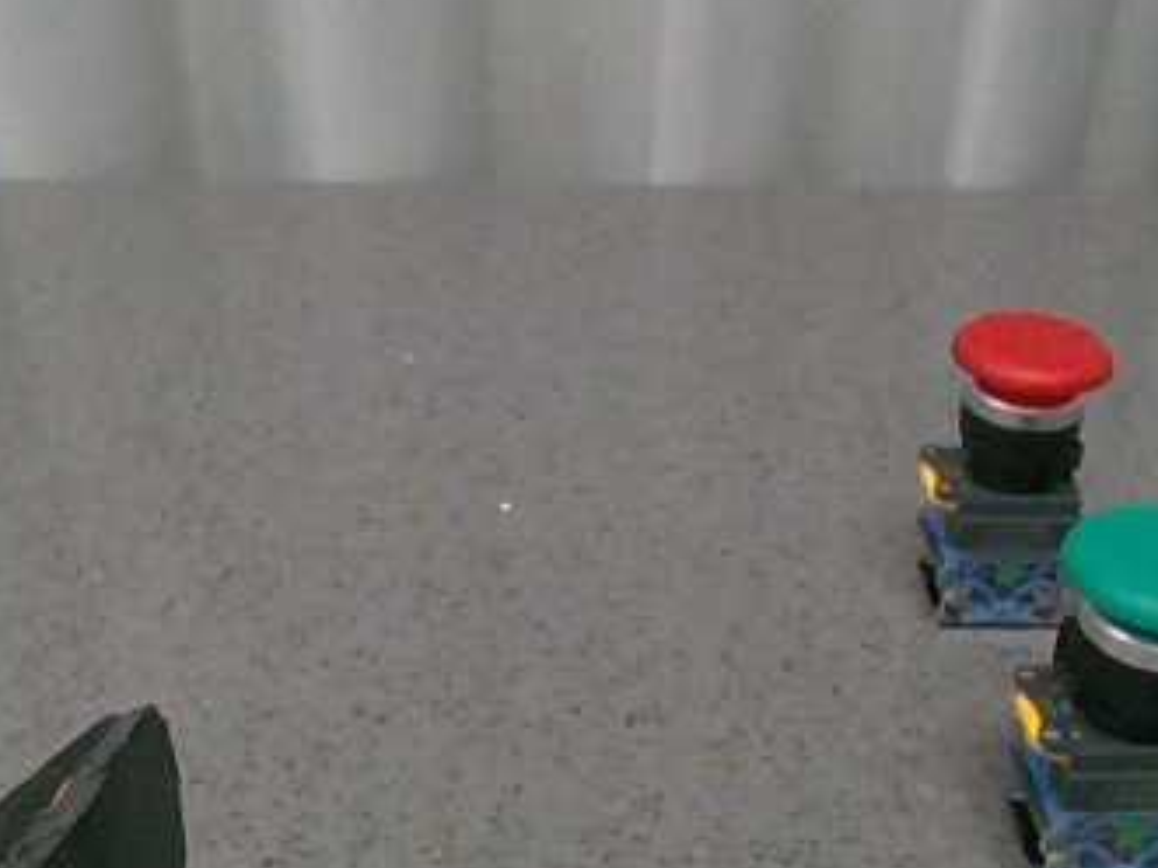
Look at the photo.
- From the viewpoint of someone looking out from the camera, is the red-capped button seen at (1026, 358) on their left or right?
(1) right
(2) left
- (1)
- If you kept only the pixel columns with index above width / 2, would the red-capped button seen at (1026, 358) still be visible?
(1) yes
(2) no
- (1)
